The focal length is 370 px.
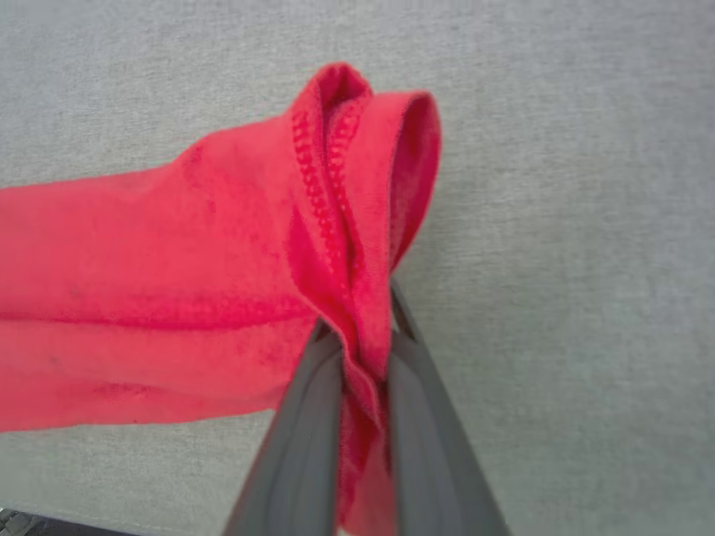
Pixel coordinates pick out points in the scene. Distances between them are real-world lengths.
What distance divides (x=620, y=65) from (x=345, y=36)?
12.1cm

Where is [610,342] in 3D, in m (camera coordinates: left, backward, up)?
(-0.095, -0.135, -0.028)

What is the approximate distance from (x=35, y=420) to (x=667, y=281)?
0.299 metres

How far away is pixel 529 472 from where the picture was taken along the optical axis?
0.447 ft

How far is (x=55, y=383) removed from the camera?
0.184 metres

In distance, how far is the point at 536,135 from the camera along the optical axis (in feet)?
0.485

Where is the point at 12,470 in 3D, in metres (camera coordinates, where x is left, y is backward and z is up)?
(0.190, -0.193, -0.112)

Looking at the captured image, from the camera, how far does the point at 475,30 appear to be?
6.27 inches

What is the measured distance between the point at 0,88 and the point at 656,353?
374 millimetres

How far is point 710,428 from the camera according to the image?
12.5cm

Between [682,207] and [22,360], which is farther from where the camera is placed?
[22,360]

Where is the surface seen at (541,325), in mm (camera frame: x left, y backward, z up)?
(-71, -140, -22)

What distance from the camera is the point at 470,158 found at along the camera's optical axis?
0.152 meters

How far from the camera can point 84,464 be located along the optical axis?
0.597ft

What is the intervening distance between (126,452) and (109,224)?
0.365 feet

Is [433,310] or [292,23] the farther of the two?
[292,23]

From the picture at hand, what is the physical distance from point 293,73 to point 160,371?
15.1 cm

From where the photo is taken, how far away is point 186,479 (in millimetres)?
168

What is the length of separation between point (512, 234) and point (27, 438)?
26.6 cm

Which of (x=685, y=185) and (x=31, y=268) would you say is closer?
(x=685, y=185)

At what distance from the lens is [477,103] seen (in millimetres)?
154
